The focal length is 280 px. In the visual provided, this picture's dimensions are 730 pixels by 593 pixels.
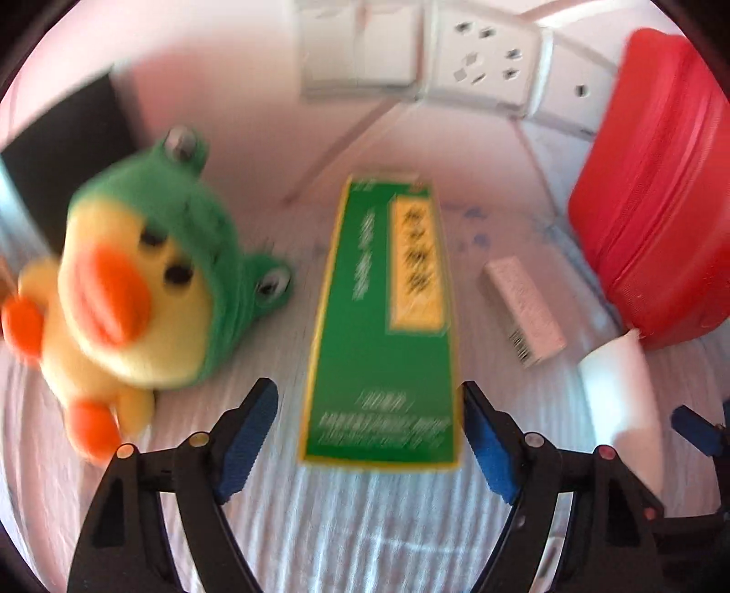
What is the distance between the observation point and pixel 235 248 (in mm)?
142

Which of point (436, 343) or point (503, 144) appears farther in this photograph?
point (503, 144)

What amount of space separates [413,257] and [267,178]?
0.525 ft

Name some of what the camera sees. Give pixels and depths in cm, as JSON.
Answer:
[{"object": "green medicine box", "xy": [388, 328], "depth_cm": 11.6}]

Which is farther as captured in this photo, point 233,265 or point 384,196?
point 384,196

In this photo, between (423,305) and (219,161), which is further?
(219,161)

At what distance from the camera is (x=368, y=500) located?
124 mm

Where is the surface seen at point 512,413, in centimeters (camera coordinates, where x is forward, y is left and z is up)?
(14.5, -9.2, -6.4)

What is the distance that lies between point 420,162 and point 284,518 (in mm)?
270

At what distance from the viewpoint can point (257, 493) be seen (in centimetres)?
12.4

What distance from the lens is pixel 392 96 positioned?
0.522 feet

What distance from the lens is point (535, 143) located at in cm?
18.0

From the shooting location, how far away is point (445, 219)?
24.0 cm

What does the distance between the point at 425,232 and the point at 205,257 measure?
11.4cm

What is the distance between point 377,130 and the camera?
0.608 ft

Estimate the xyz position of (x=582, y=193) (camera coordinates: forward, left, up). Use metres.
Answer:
(0.137, -0.152, 0.079)

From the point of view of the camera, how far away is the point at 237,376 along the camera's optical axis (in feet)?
0.54

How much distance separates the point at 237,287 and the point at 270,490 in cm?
11.6
